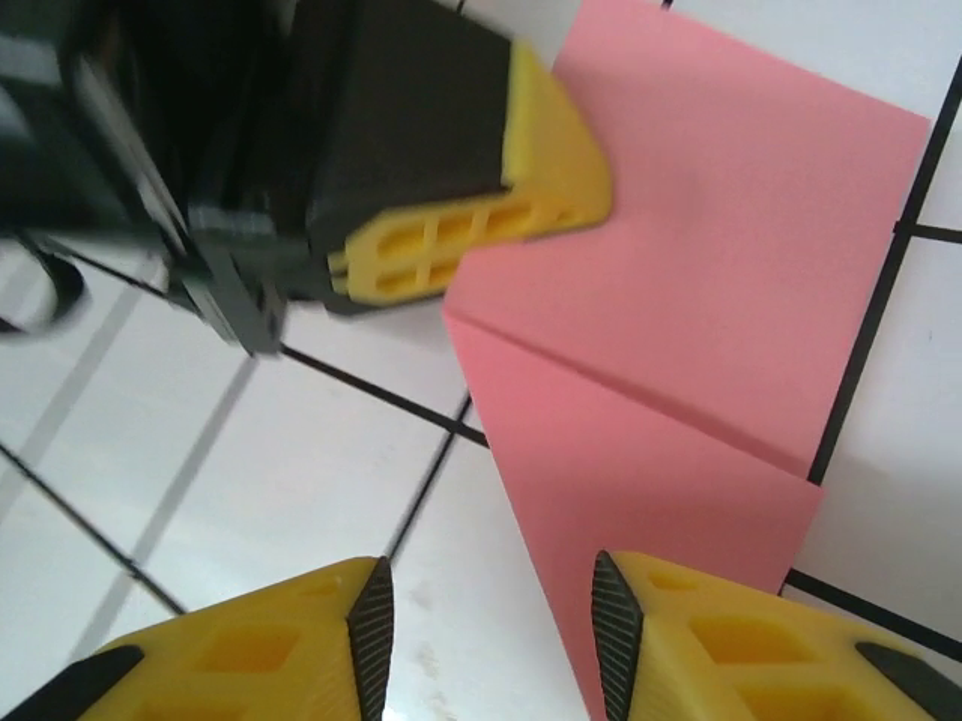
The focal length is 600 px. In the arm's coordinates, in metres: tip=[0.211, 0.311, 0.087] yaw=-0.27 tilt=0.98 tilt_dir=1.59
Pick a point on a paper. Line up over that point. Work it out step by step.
Paper: pixel (707, 301)
Going straight down, the gripper lands at: (565, 602)
Gap right in the image ≈ 0.039 m
Gap up in the image ≈ 0.066 m
Image right, in the arm's axes = (cos(yaw), sin(yaw)) = (cos(-0.27), sin(-0.27)) = (0.964, -0.267)
Image up, in the arm's axes = (-sin(yaw), cos(yaw)) = (0.267, 0.964)
Move = gap right × image right + gap up × image up = 0.039 × (0.964, -0.267) + 0.066 × (0.267, 0.964) = (0.055, 0.053) m
Target = tip + move = (0.211, 0.311) + (0.055, 0.053) = (0.266, 0.364) m
Distance to move = √(0.055² + 0.053²) = 0.076 m
Lined up already (within 0.02 m)? 0.076 ≥ 0.02, so no
